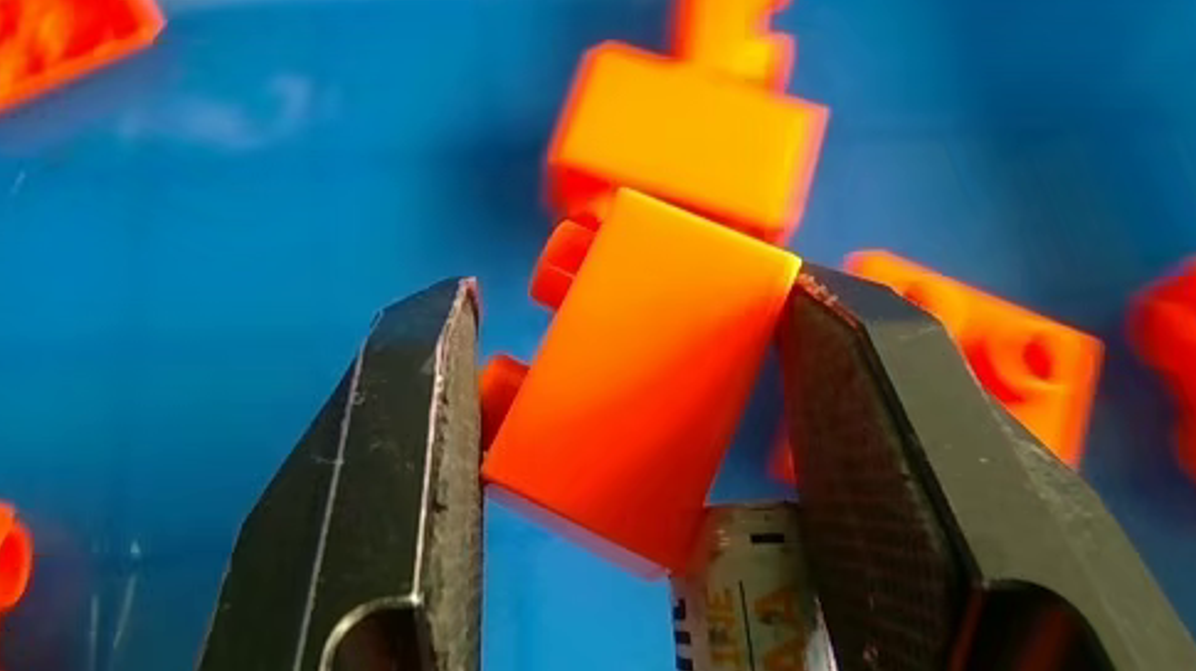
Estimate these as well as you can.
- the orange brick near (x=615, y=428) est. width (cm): 1.9
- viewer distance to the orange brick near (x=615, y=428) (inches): 3.4
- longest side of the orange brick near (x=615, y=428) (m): 0.032
